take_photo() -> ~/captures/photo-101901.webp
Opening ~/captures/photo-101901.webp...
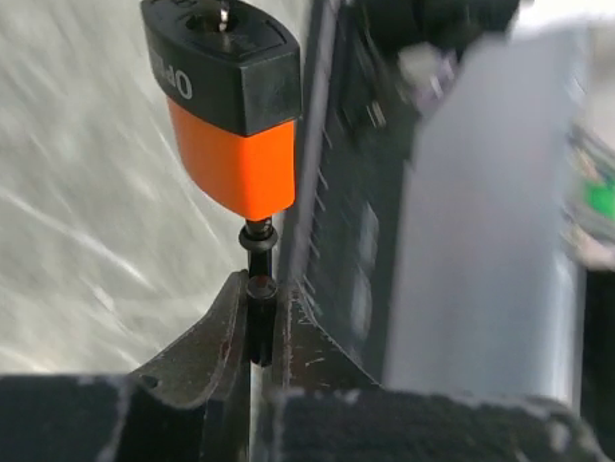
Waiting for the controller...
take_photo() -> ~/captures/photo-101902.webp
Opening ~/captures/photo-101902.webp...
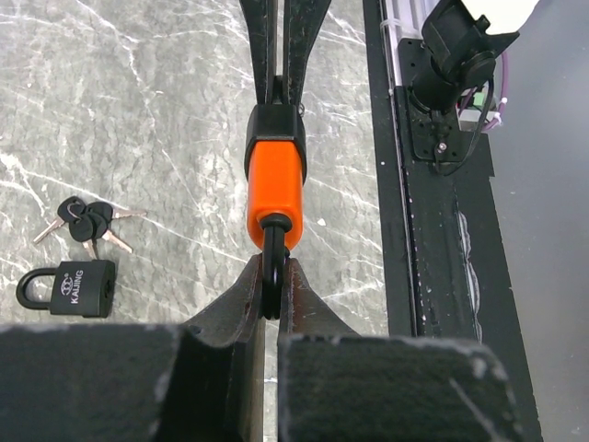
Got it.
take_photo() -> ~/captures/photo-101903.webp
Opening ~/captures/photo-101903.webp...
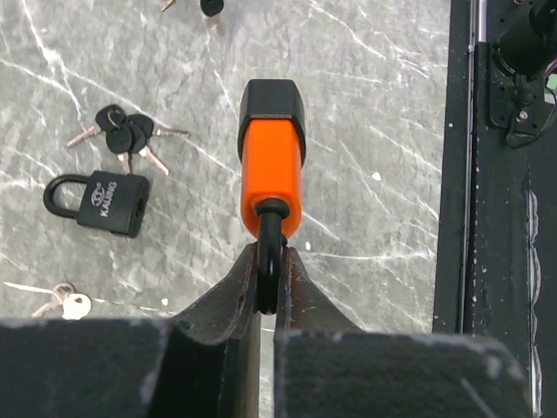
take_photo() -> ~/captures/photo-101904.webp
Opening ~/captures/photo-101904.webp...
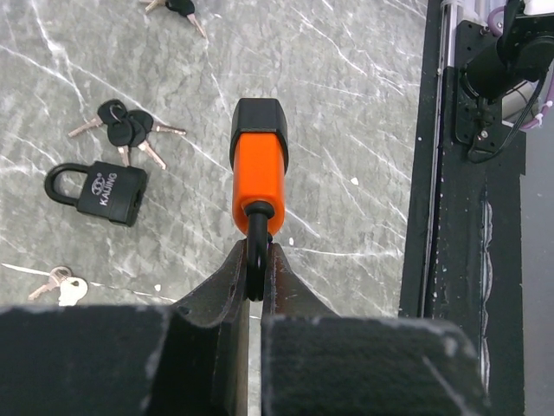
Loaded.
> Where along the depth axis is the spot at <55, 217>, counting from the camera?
About 32 cm
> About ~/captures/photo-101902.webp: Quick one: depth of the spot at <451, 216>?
About 45 cm
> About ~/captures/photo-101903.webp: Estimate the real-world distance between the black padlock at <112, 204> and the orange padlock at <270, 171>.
About 27 cm
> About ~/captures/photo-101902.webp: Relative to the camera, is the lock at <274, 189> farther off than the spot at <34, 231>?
No
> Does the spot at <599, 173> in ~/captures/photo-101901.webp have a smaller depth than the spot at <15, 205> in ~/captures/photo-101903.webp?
No
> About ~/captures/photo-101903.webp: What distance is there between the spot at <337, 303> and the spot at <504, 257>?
About 19 cm
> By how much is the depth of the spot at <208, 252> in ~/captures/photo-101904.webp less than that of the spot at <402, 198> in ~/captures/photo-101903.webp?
6 cm
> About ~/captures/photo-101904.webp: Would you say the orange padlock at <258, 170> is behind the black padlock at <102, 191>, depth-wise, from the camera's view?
No
